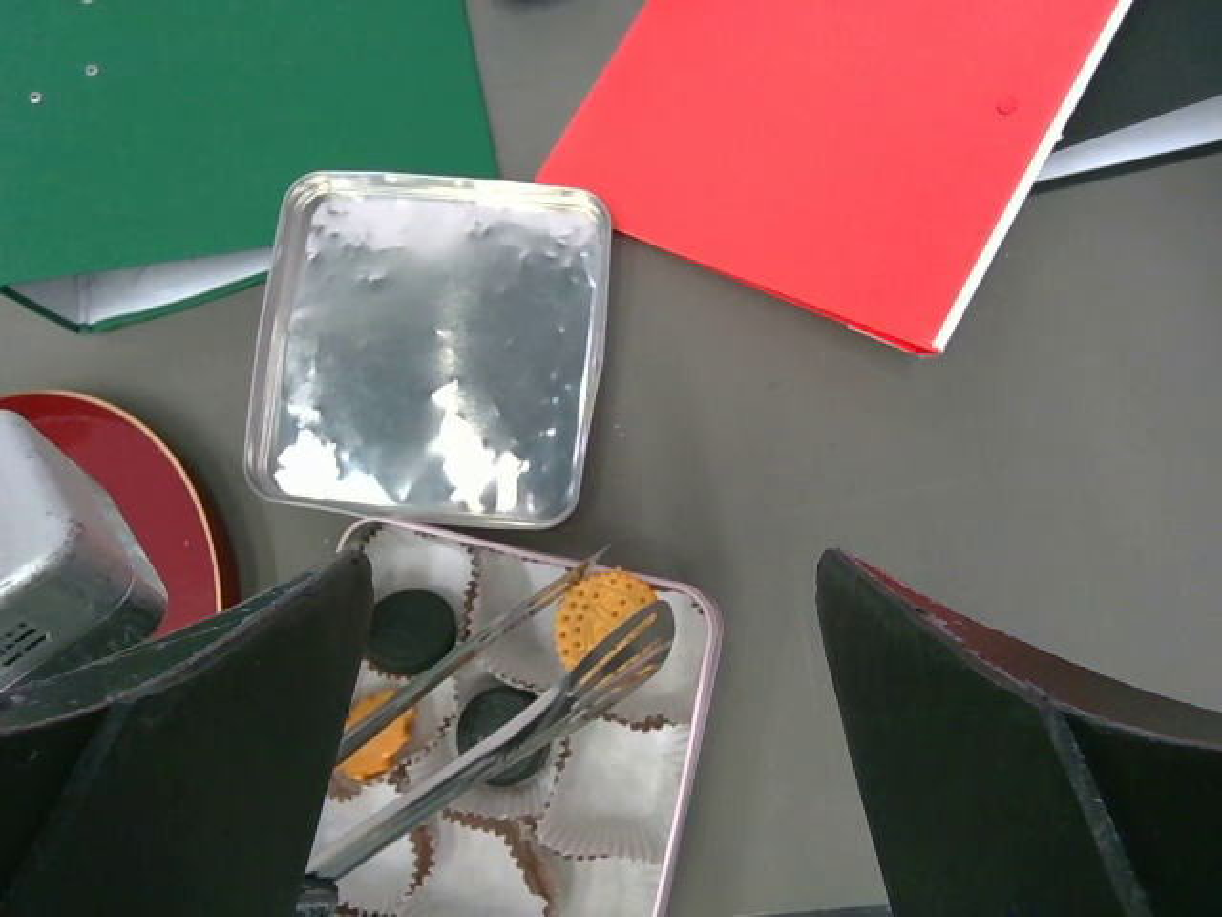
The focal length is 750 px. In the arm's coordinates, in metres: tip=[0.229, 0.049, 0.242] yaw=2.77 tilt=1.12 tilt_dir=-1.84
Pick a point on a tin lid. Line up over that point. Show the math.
Tin lid: pixel (434, 325)
Where the gripper would land: (695, 611)
Gap right in the picture ≈ -0.138 m
Gap up in the picture ≈ 0.153 m
Picture right, in the arm's axes = (cos(yaw), sin(yaw)) = (cos(2.77), sin(2.77)) = (-0.932, 0.363)
Picture up, in the arm's axes = (-sin(yaw), cos(yaw)) = (-0.363, -0.932)
Move = gap right · picture right + gap up · picture up = -0.138 · (-0.932, 0.363) + 0.153 · (-0.363, -0.932) = (0.073, -0.193) m
Goal = tip + move = (0.229, 0.049) + (0.073, -0.193) = (0.302, -0.144) m
Distance to move = √(0.073² + (-0.193)²) = 0.206 m
Already lined up (within 0.02 m)? 0.206 ≥ 0.02, so no
